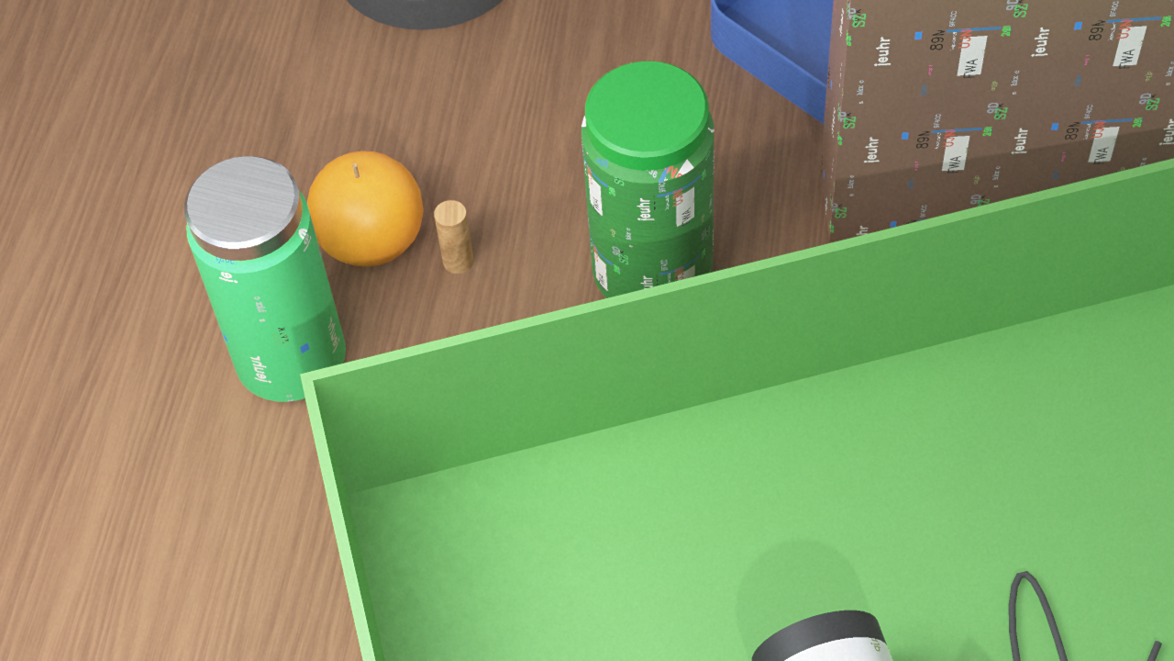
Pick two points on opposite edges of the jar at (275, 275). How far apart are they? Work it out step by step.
True size ~ 6.1 cm
Edges: (207, 294), (323, 263)
Apparent size = sqrt((323 - 207)**2 + (294 - 263)**2) = 120 px
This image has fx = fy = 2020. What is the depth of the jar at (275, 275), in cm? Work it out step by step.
Distance = focal length * true size / apparent size = 2020 * 6.1 / 120 = 102.7 cm
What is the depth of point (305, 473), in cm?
110.6
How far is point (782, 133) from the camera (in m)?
1.219
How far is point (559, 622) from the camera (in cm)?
104.6
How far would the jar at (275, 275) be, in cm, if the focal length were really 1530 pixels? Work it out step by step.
Distance = focal length * true size / apparent size = 1530 * 6.1 / 120 = 77.8 cm
